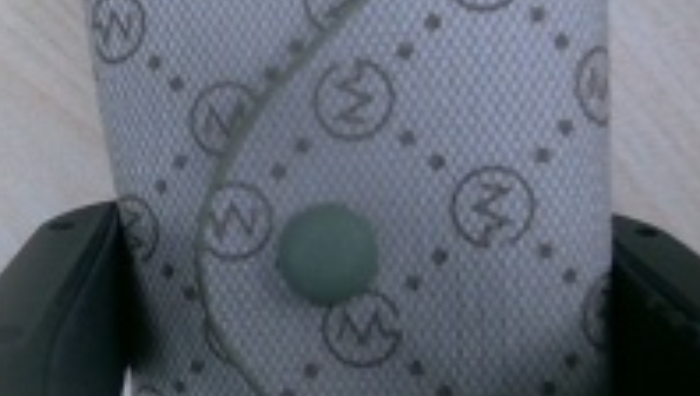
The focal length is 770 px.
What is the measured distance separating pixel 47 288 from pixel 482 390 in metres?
0.04

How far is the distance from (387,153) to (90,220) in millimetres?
37

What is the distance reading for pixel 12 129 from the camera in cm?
11.8

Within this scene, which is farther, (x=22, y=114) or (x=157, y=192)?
(x=22, y=114)

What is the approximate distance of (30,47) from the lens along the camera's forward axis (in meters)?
0.12

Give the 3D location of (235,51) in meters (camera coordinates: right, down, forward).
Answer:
(-0.012, -0.015, 0.080)

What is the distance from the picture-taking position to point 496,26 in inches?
2.98

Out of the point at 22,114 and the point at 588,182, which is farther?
the point at 22,114

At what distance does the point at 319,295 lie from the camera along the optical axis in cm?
7.8

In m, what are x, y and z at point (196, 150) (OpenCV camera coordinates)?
(-0.017, -0.005, 0.081)

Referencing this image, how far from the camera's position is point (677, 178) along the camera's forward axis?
11.9 centimetres

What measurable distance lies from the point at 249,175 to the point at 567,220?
0.03 meters

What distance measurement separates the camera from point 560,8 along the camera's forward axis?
0.251 feet

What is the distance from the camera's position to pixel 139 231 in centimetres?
8.4

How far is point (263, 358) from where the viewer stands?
80mm

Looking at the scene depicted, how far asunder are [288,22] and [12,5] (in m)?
0.06

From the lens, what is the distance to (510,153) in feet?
0.25

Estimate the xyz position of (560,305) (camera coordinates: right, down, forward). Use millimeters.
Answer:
(21, 11, 80)

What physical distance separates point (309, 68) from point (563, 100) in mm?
25
